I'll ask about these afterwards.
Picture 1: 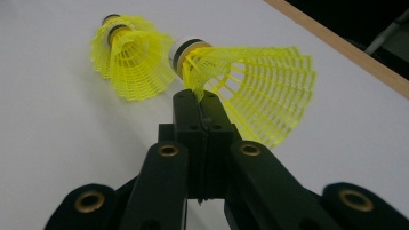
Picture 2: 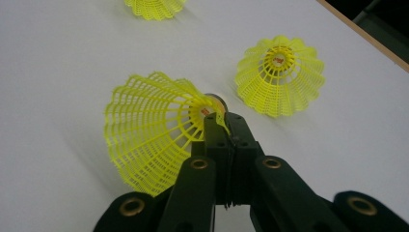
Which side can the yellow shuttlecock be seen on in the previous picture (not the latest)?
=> left
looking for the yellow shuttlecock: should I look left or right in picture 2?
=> right
